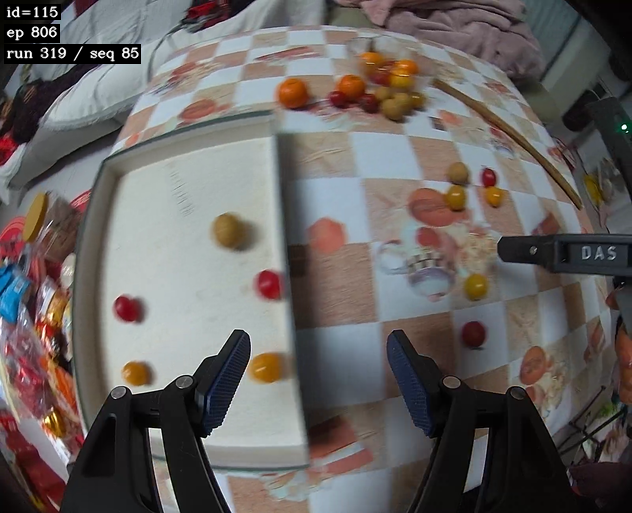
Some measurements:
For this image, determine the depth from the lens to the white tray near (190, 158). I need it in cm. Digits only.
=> 21.0
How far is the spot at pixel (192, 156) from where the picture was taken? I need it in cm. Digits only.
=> 21.1
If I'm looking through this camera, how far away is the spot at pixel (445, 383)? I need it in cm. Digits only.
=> 7.2
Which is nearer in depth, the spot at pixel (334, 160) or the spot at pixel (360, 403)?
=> spot at pixel (360, 403)
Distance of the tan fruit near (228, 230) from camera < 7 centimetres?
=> No.
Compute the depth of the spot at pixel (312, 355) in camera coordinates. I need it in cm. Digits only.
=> 17.2
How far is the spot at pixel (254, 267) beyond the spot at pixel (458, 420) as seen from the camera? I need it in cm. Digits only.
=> 12.9
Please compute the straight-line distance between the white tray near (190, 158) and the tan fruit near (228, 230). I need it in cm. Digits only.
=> 12.0
